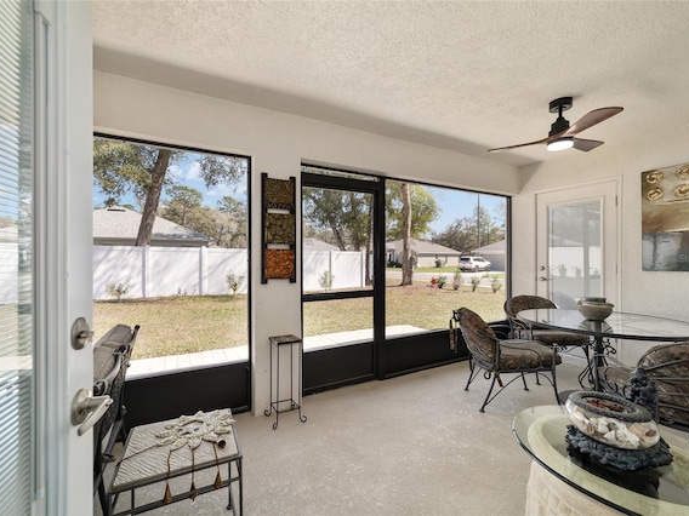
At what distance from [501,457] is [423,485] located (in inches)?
25.0

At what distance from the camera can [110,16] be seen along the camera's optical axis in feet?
5.59

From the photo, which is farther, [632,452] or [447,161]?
[447,161]

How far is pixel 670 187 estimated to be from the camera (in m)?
3.41

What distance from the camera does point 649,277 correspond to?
3.55m

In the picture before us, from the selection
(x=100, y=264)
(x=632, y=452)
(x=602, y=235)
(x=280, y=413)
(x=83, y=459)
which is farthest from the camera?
(x=602, y=235)

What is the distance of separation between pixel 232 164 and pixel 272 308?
126 cm

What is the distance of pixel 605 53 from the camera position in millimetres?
2106

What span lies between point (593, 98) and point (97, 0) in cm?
329

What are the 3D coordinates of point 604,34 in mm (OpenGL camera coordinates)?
(1456, 1257, -1938)

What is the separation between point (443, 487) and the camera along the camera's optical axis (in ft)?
6.30

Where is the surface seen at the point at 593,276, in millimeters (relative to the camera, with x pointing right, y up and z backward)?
(2910, -219, -4041)

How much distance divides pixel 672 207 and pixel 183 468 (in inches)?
179

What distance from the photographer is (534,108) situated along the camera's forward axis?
2876 mm

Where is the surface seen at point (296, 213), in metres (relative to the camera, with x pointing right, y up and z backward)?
(-0.43, 0.39, -2.94)

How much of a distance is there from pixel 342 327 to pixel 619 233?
10.5 ft

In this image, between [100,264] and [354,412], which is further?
[354,412]

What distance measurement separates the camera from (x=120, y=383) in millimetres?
1696

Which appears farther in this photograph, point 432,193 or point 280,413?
point 432,193

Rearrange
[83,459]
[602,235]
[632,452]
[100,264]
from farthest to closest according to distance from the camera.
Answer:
[602,235]
[100,264]
[632,452]
[83,459]

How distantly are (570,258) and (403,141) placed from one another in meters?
2.59

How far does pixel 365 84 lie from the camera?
244 centimetres

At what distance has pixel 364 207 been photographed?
357cm
